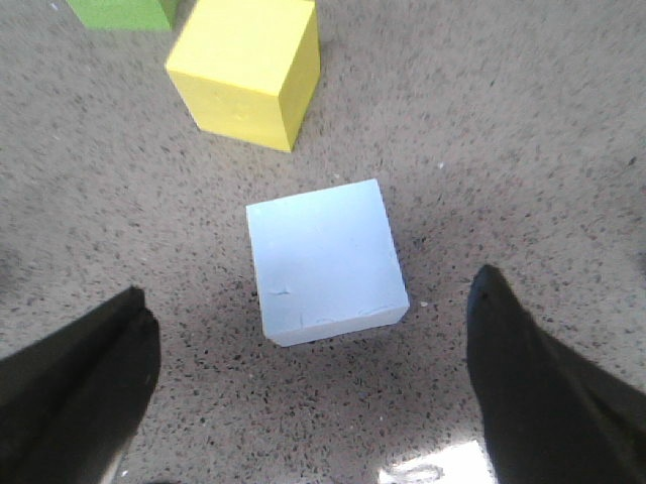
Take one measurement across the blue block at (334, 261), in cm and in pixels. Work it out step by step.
True span ~ 5.9 cm
Edges: (257, 277), (394, 249)
Span in the image = sqrt((394 - 257)**2 + (277 - 249)**2) = 140 px
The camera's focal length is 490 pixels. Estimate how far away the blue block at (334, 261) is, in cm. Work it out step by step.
Distance from the camera = focal length * true span / span in the image = 490 * 5.9 / 140 = 20.6 cm
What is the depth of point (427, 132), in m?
0.292
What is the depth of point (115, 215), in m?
0.284
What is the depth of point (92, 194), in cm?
28.9
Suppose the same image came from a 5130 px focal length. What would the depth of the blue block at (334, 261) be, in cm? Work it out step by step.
Distance from the camera = focal length * true span / span in the image = 5130 * 5.9 / 140 = 216.2 cm
